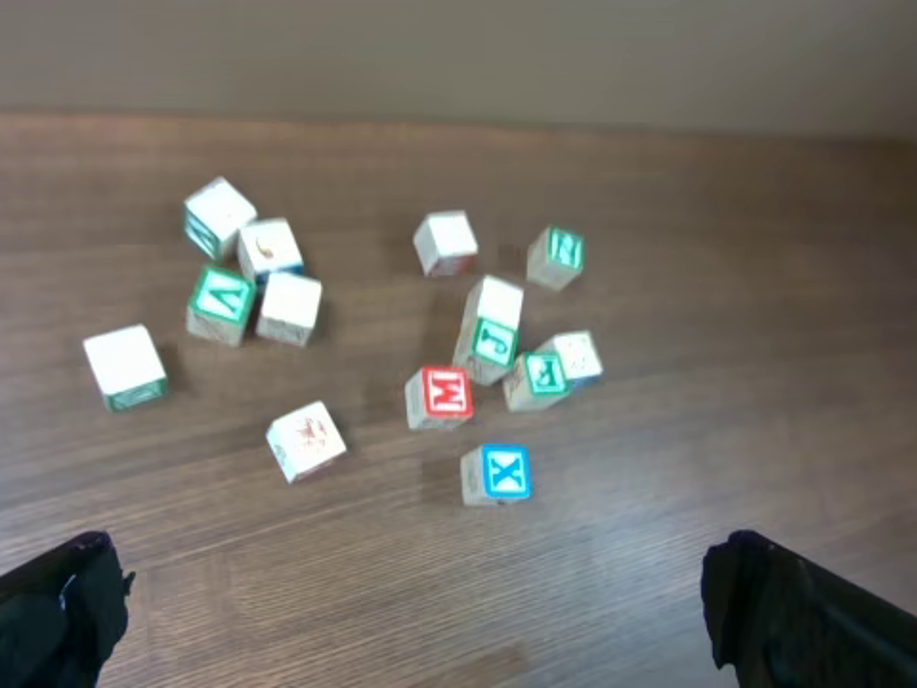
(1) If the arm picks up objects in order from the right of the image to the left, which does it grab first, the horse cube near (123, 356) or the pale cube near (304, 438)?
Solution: the pale cube
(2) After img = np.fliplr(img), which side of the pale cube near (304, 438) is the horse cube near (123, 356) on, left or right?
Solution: right
